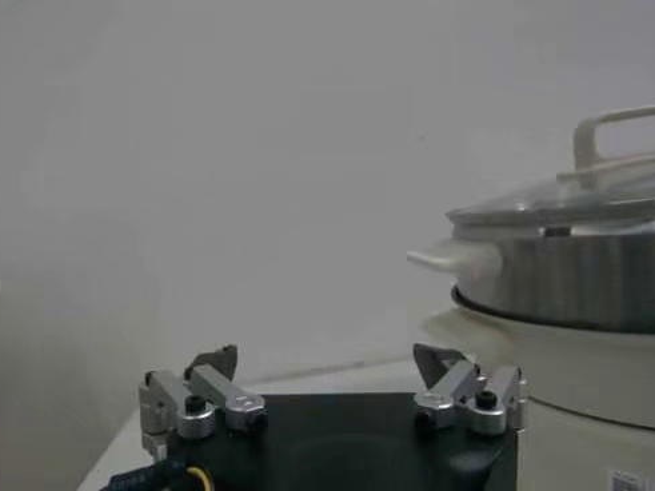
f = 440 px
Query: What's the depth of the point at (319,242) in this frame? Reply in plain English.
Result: 637 mm or so.
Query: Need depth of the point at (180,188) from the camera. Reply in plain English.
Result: Roughly 606 mm from the viewpoint.
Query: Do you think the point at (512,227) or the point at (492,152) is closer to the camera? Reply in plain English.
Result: The point at (512,227) is in front.
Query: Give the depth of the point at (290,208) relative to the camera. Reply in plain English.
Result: The camera is 627 mm from the point at (290,208).
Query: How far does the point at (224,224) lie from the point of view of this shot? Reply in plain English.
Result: I'd say 618 mm.
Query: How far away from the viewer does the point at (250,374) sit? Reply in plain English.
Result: The point at (250,374) sits about 639 mm away.
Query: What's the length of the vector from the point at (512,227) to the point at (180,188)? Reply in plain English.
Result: 462 mm or so.
